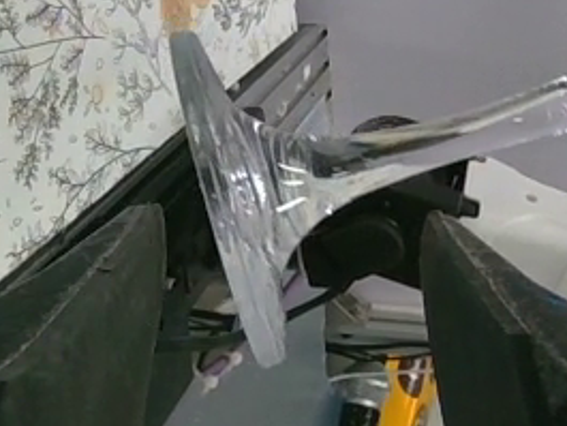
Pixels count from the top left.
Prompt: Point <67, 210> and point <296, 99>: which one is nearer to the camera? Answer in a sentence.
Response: Checking point <67, 210> against point <296, 99>, the one with less depth is point <67, 210>.

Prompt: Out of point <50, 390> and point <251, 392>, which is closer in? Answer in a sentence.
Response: From the camera's viewpoint, the closer of point <50, 390> and point <251, 392> is point <50, 390>.

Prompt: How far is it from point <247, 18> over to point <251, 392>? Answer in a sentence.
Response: The estimated distance from point <251, 392> to point <247, 18> is 26.1 cm.

